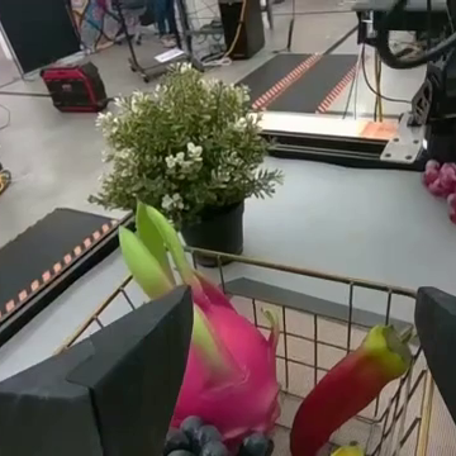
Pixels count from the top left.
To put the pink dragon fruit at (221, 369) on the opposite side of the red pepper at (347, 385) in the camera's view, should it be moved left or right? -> Right.
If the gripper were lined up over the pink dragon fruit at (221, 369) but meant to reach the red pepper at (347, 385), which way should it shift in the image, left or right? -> Right.
